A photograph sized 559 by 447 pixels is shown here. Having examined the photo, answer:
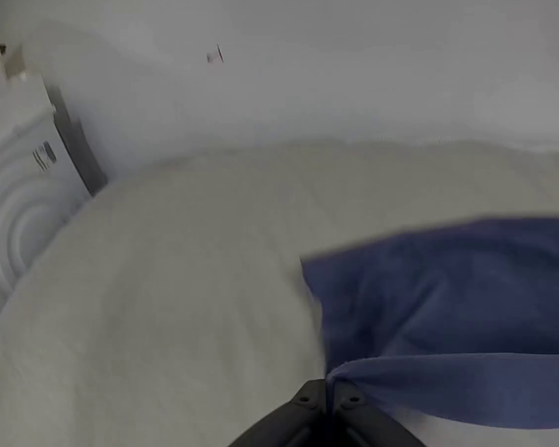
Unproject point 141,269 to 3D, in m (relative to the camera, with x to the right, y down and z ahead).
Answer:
(-0.210, 0.061, 0.390)

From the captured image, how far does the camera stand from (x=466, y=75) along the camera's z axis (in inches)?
20.17

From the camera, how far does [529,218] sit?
0.925 feet

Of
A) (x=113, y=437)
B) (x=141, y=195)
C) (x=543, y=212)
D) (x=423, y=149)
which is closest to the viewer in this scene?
(x=113, y=437)

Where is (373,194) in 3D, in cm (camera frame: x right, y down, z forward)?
(14.0, -4.7, 40.6)

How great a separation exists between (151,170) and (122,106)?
31.6 centimetres

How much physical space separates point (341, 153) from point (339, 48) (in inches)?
10.96

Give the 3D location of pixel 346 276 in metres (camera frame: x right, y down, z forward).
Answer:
(0.071, 0.056, 0.288)

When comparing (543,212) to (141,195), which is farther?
(141,195)

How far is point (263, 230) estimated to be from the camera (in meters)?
0.391

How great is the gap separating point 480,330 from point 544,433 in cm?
11.3

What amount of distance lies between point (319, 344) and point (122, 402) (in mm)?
219

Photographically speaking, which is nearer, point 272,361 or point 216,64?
point 272,361

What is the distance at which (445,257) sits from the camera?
268 millimetres

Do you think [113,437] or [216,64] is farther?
[216,64]

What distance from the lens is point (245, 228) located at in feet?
1.324

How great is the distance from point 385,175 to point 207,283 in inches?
12.92

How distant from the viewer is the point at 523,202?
31.8cm

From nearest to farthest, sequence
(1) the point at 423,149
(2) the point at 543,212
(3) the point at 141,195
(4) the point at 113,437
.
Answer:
(4) the point at 113,437 < (2) the point at 543,212 < (1) the point at 423,149 < (3) the point at 141,195

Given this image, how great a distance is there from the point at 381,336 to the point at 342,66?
618mm

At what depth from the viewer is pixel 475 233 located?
0.929ft

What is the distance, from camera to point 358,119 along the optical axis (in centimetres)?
66.3

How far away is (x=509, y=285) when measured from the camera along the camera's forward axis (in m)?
0.213
